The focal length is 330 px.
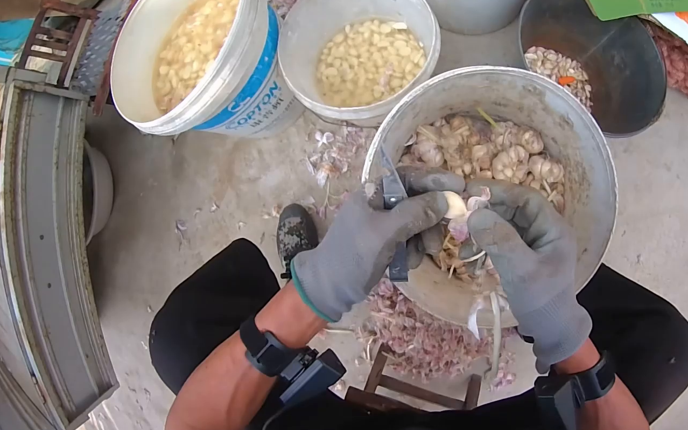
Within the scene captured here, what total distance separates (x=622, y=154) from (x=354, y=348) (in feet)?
2.683

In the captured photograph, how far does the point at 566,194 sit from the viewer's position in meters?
0.428

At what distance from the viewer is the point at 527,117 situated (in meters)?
0.431

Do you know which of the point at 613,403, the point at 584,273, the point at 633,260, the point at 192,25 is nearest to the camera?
the point at 613,403

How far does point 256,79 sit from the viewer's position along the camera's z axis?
498 mm

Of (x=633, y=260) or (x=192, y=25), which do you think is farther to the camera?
(x=633, y=260)

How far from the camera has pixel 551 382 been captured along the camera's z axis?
8.03 inches

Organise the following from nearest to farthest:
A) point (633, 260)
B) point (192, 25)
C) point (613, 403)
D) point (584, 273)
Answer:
1. point (613, 403)
2. point (584, 273)
3. point (192, 25)
4. point (633, 260)

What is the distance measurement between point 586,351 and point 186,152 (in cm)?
95.8

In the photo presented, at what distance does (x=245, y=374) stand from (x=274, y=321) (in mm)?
60

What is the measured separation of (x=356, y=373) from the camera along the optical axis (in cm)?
77.1

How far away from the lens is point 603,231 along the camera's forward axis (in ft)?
1.019

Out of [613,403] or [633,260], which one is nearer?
[613,403]

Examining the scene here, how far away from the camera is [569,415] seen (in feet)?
0.631

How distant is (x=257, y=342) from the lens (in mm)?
271

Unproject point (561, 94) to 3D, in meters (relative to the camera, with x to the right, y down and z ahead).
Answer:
(0.241, -0.144, 0.301)

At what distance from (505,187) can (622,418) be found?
264mm

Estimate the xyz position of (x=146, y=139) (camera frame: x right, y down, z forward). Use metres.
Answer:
(-0.632, -0.235, 0.887)

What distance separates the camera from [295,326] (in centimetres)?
27.3

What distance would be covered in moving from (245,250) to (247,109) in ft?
0.801

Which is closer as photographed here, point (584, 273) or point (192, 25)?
point (584, 273)

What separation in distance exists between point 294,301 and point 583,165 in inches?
15.59

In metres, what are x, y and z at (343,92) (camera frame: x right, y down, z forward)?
(-0.009, -0.250, 0.648)
